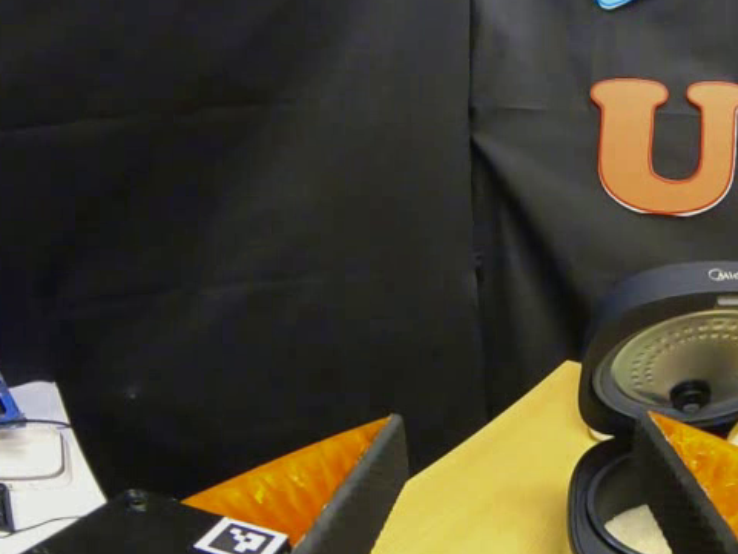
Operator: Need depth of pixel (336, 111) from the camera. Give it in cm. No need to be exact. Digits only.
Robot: 81
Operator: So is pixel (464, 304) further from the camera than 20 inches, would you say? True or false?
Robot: true
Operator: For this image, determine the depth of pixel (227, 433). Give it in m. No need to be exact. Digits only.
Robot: 0.84
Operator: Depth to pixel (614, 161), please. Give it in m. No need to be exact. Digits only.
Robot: 0.82
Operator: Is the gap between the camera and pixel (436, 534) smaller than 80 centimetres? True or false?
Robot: true
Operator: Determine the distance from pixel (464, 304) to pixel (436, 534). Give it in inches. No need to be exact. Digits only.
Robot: 25
